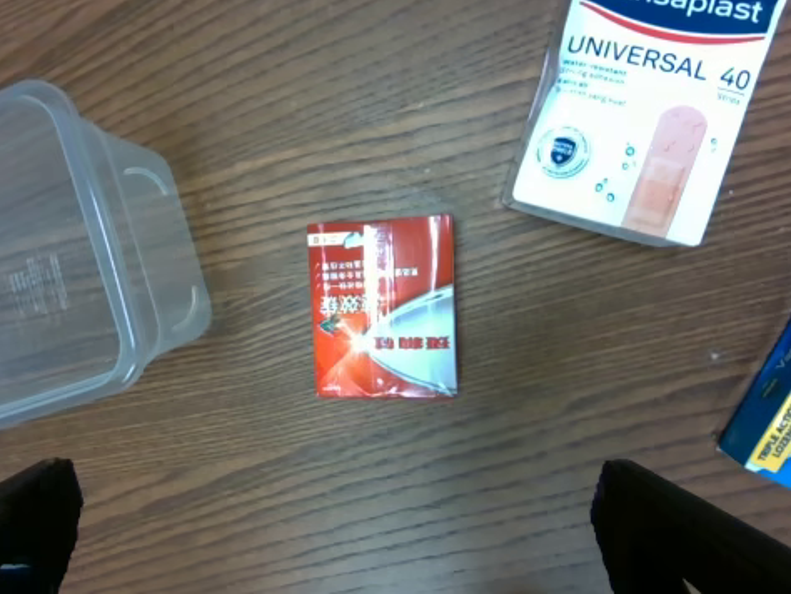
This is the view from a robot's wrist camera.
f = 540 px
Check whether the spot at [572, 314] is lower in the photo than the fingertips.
no

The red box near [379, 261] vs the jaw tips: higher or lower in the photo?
higher

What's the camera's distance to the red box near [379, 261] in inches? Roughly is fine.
10

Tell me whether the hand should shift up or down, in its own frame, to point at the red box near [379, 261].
down

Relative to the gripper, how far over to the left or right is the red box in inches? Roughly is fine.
right 1

